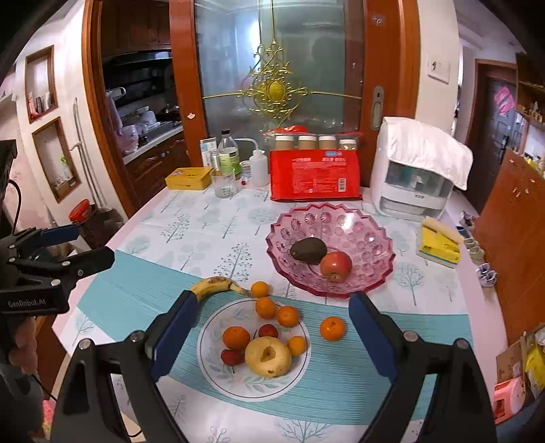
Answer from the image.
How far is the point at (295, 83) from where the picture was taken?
57.6 cm
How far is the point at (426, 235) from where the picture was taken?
44.4 cm
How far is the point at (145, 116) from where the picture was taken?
134.2 cm
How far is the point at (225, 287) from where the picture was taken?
40.7 cm
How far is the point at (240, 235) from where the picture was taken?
54.7 cm
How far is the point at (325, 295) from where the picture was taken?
33.0 cm
